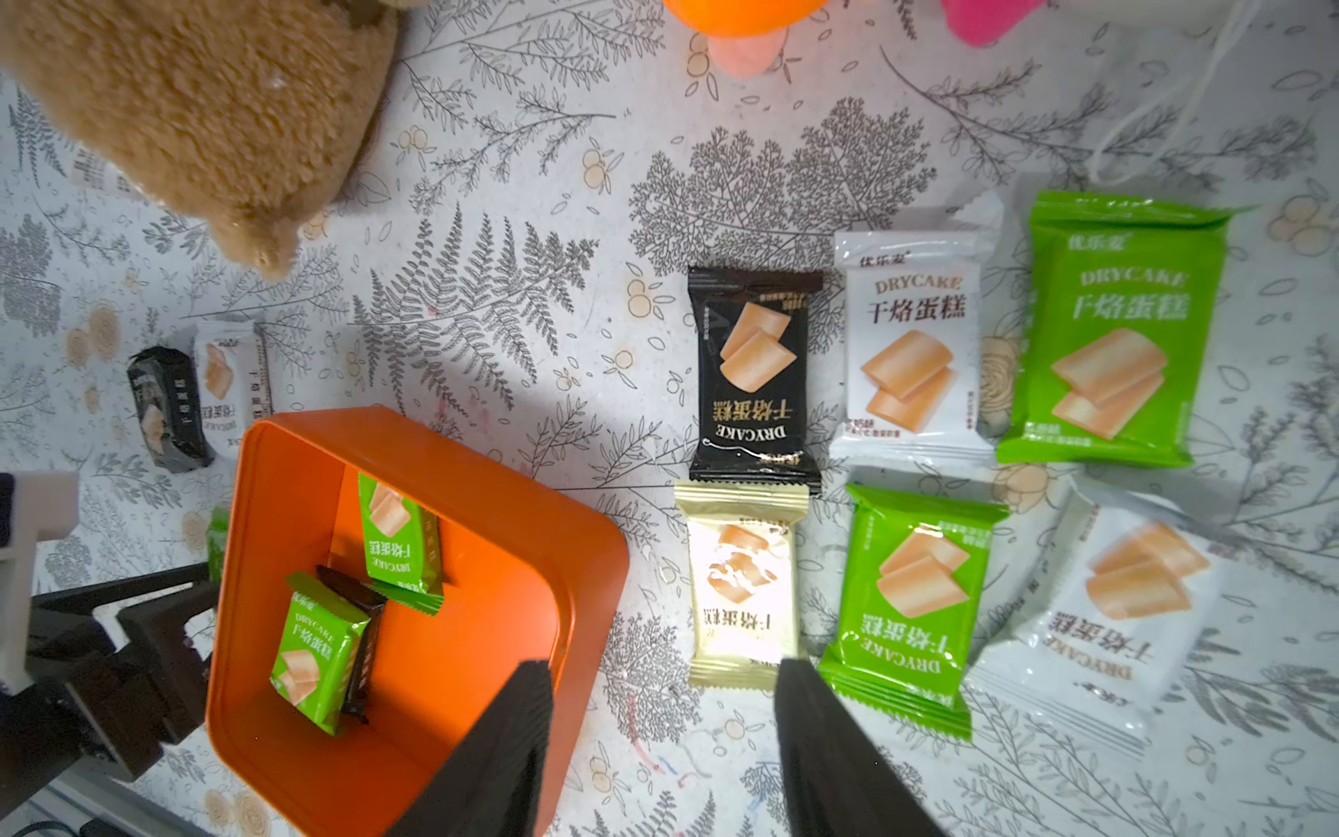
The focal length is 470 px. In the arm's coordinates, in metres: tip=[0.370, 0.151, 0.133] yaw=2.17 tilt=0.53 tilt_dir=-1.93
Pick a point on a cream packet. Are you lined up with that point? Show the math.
Cream packet: at (739, 587)
Where the gripper would land: (742, 545)
Gap right in the picture ≈ -0.002 m
Gap up in the picture ≈ -0.017 m
Picture right, in the arm's axes = (cos(yaw), sin(yaw)) = (cos(2.17), sin(2.17)) = (-0.564, 0.826)
Picture up, in the arm's axes = (-sin(yaw), cos(yaw)) = (-0.826, -0.564)
Move = gap right × picture right + gap up × picture up = -0.002 × (-0.564, 0.826) + (-0.017) × (-0.826, -0.564) = (0.015, 0.008) m
Goal = tip + move = (0.370, 0.151) + (0.015, 0.008) = (0.385, 0.159) m
Distance to move = √(0.015² + 0.008²) = 0.017 m
Lined up (within 0.02 m)? 0.017 < 0.02, so yes
